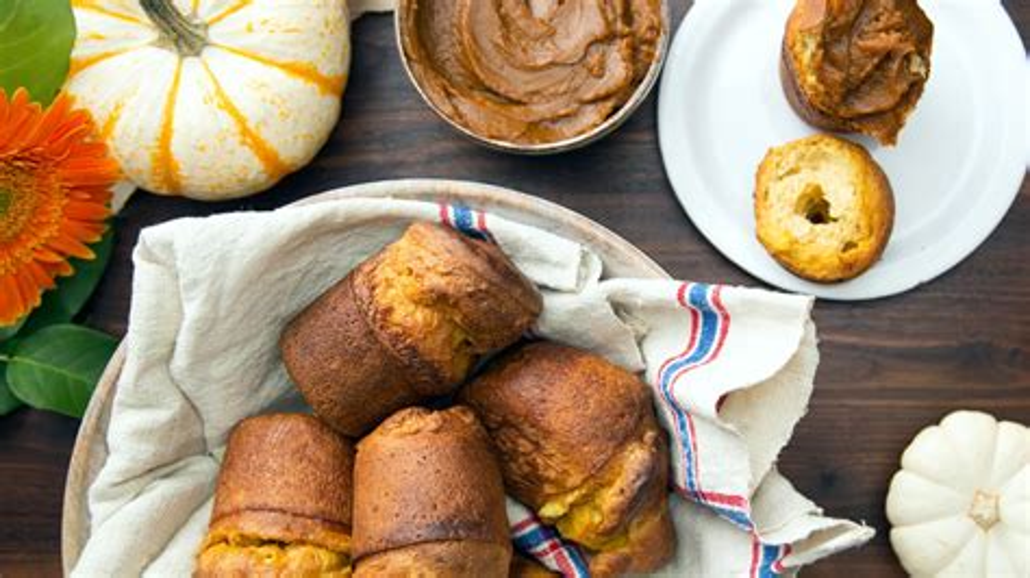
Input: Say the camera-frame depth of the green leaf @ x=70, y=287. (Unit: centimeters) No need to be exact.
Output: 78
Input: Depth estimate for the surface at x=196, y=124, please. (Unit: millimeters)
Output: 737
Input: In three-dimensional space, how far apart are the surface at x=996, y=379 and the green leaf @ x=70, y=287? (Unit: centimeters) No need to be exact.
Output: 39
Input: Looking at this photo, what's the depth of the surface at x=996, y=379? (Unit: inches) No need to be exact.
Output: 31
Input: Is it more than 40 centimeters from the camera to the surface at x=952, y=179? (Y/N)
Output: Y.
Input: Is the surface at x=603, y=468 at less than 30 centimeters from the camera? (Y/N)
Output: N.
